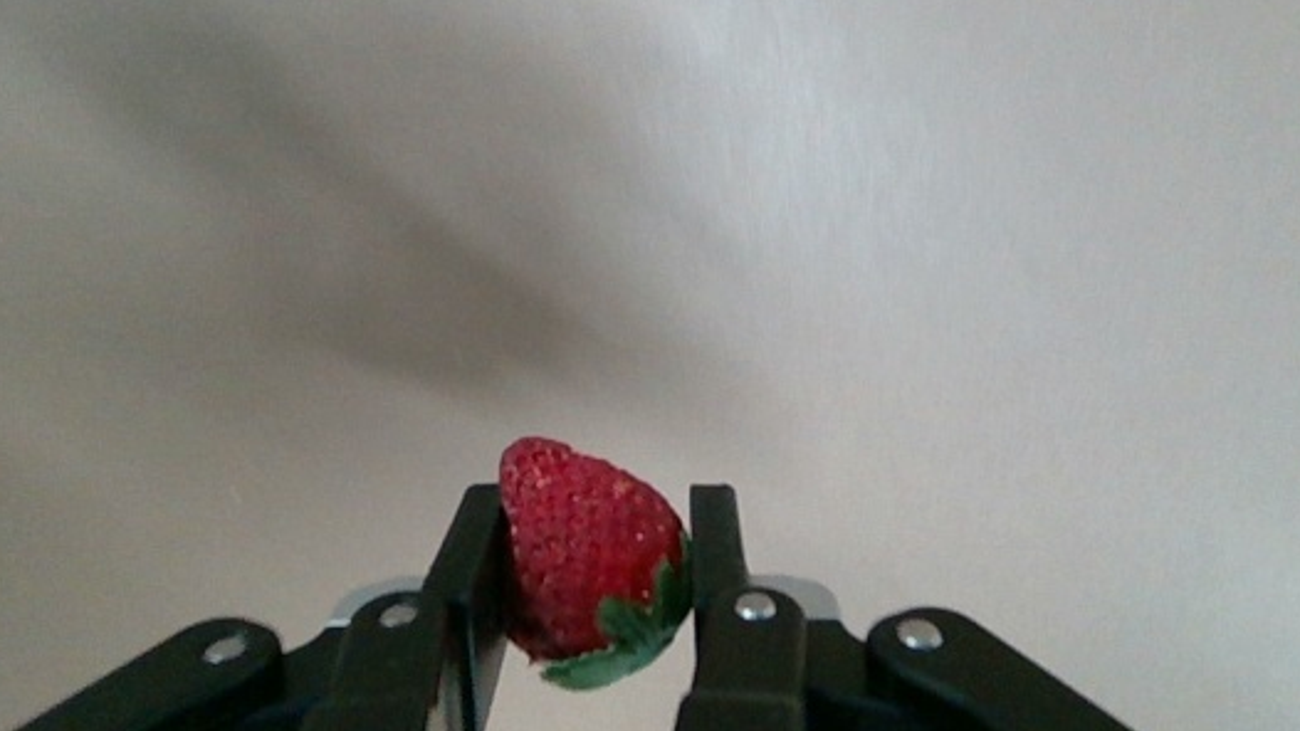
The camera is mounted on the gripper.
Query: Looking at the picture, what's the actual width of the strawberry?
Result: 24 mm
